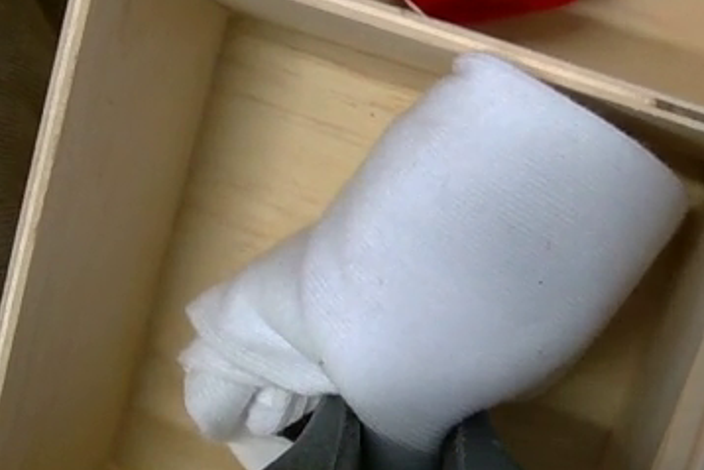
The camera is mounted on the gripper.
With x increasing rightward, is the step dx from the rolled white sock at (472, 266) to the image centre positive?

No

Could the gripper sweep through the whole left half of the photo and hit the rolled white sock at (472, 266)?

No

